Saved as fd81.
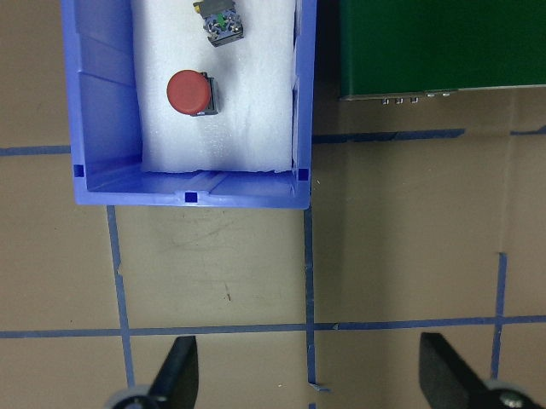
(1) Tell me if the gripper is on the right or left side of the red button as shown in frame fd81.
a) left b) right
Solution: b)
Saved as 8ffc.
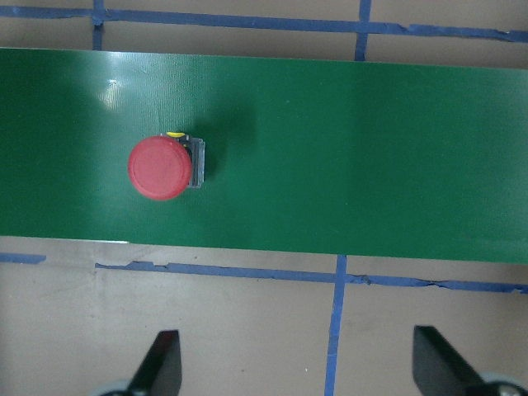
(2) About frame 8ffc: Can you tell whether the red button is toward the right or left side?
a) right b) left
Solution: b)
